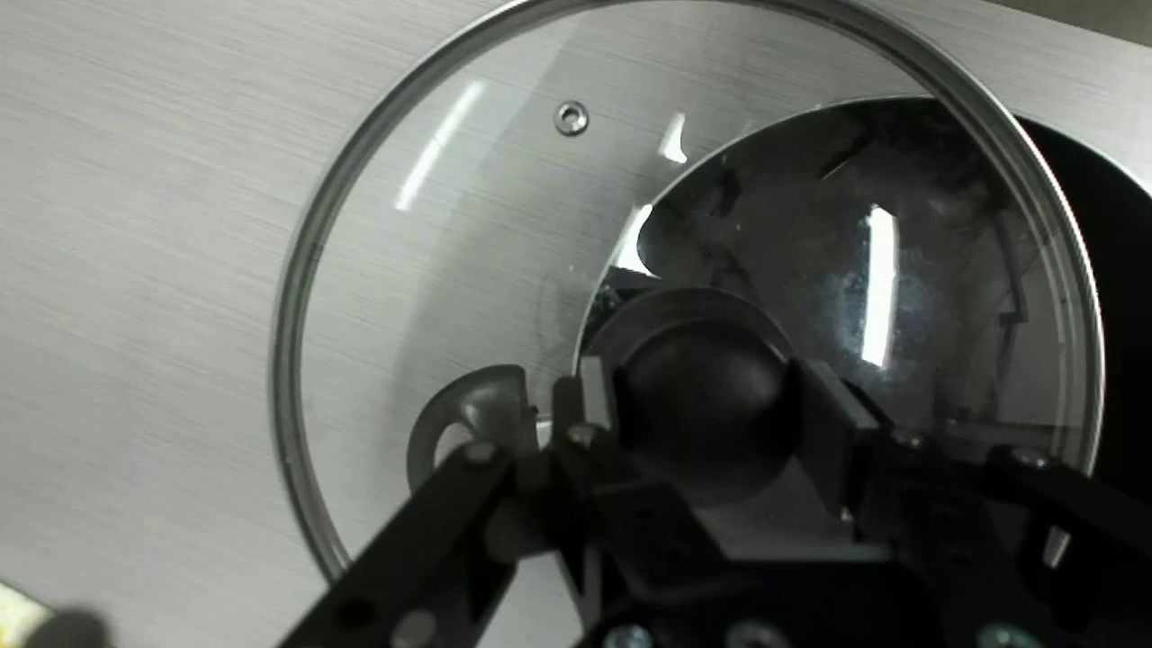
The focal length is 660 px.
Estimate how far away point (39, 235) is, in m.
0.434
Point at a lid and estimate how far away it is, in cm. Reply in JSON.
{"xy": [630, 140], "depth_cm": 37.0}
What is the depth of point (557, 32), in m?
0.371
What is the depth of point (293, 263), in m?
0.210
